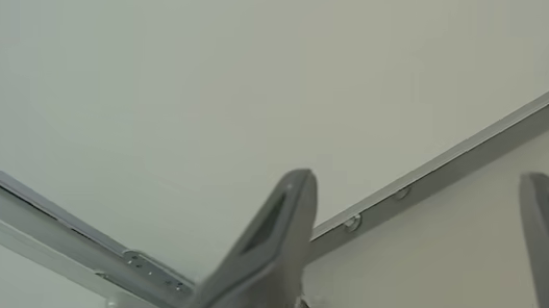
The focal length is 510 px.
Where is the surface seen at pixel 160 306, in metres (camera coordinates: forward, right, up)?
(0.938, -0.184, -0.259)

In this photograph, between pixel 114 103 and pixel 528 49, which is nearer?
pixel 528 49

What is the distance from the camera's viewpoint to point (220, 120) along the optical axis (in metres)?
0.75

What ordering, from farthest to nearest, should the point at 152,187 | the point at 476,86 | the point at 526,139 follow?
the point at 152,187, the point at 526,139, the point at 476,86

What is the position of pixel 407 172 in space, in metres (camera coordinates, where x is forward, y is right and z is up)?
(0.770, 0.205, -0.029)

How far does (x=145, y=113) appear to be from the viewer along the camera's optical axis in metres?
0.76

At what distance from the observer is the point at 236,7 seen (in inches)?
25.23

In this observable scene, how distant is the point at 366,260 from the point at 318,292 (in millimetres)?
106

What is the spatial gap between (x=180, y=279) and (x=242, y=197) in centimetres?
23.6

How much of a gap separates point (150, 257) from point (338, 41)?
525 millimetres

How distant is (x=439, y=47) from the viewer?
632 mm

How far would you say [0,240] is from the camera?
770 millimetres

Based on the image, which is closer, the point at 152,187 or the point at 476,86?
the point at 476,86

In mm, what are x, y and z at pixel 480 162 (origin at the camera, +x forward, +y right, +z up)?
(775, 329, -16)

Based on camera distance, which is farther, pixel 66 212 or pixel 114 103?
pixel 66 212

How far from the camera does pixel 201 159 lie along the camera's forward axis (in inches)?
31.51

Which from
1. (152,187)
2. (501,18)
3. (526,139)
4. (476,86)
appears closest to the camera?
(501,18)

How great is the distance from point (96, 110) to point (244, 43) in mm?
234

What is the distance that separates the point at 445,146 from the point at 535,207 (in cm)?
67.4

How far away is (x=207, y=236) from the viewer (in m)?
0.90

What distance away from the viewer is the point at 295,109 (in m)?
0.72

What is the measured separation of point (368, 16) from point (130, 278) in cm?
60.2

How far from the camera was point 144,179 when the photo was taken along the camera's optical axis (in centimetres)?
83.7
